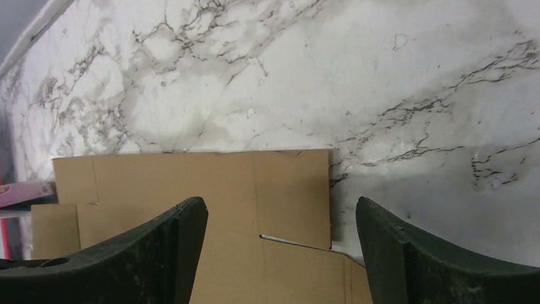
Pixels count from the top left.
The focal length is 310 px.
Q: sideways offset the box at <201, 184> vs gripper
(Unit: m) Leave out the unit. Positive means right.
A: -0.066
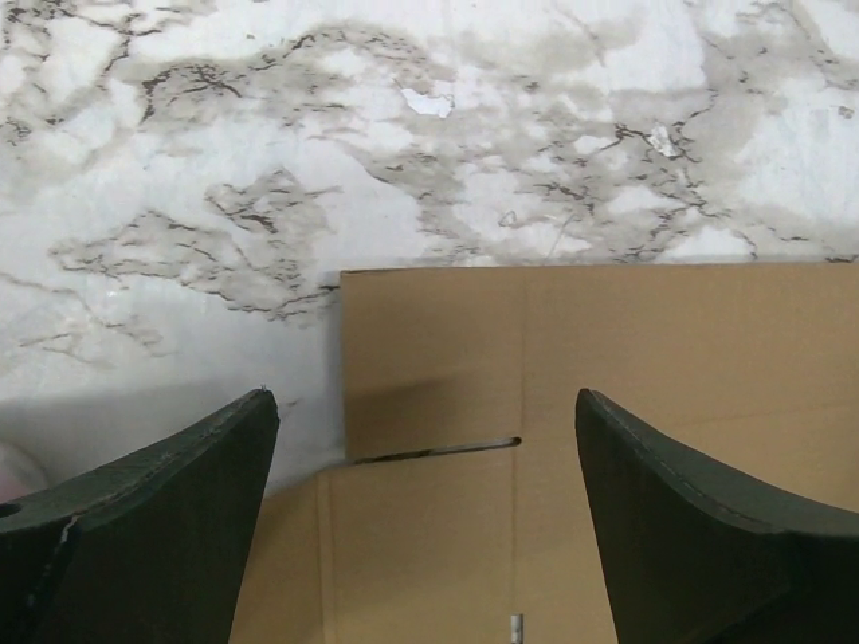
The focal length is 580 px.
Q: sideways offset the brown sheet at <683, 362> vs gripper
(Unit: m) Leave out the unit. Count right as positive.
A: +0.093
